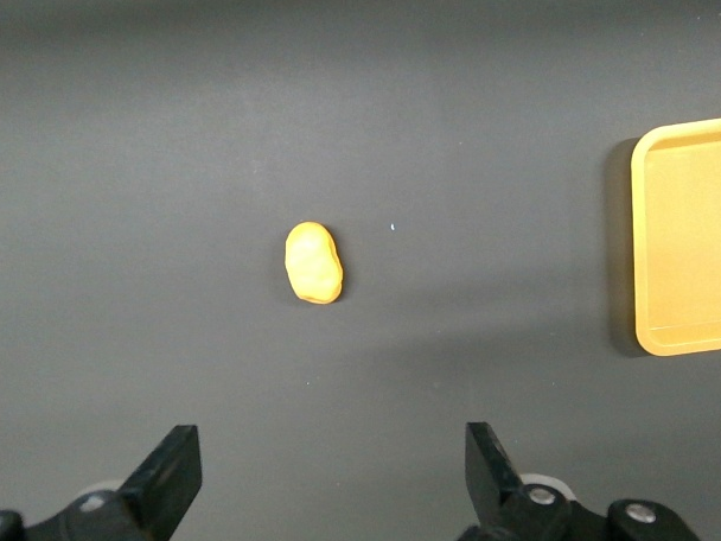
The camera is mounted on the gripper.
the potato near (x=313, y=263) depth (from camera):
0.506 m
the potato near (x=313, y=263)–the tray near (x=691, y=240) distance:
0.444 m
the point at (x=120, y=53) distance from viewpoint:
0.514 m
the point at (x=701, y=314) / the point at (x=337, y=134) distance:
0.490 m
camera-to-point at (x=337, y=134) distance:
0.527 m
